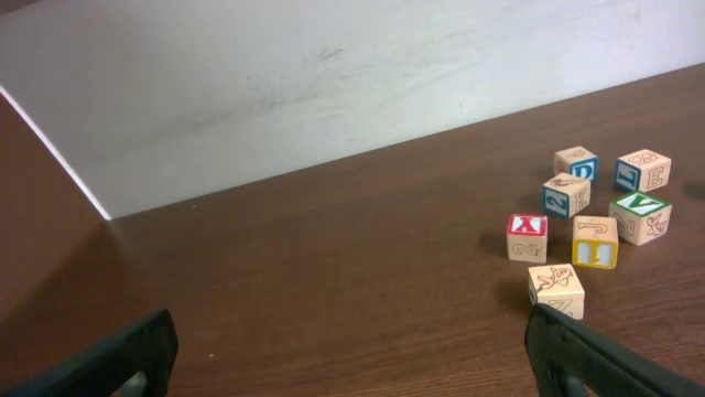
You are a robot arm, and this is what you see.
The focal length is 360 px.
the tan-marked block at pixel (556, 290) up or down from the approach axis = down
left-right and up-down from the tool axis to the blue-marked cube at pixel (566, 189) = right: 20.6 cm, down: 7.1 cm
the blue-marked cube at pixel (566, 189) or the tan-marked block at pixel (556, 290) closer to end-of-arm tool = tan-marked block
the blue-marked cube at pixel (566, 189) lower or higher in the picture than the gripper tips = higher
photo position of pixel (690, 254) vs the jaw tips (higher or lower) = higher
